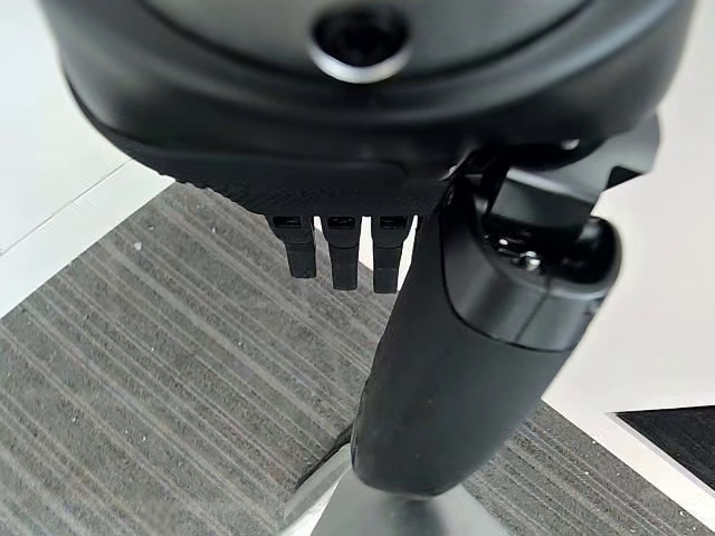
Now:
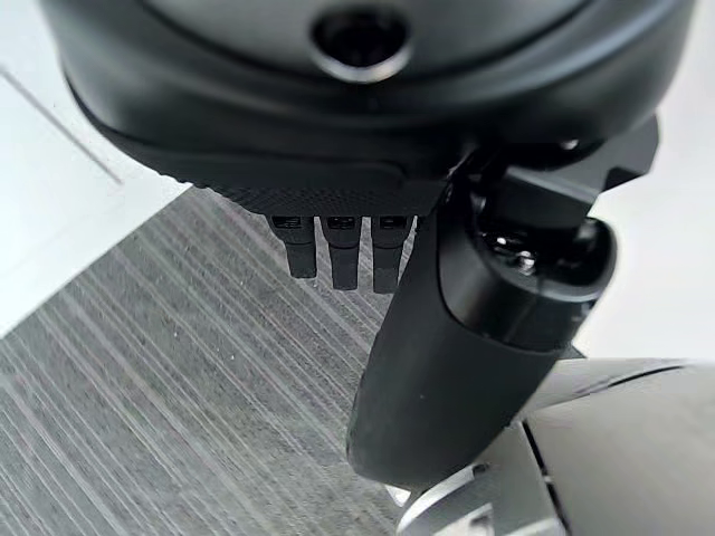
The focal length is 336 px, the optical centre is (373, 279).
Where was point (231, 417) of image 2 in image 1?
[146, 510]
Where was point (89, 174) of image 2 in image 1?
out of view
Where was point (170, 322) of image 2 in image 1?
[67, 405]
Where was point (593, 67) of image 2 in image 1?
on the gripper
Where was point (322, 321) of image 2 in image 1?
[250, 381]
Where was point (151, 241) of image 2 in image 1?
[43, 312]
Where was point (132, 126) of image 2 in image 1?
on the gripper
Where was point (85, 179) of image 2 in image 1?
out of view
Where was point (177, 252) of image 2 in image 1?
[74, 322]
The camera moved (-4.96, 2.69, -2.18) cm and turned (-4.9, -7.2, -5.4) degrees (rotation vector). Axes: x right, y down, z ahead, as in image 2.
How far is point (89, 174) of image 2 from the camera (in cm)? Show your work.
Match in image 1: out of view, so can't triangulate
Estimated depth ≈ 48.9 cm
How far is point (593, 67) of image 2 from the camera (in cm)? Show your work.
Match in image 1: it moves with the camera, so can't triangulate
Estimated depth ≈ 4.4 cm
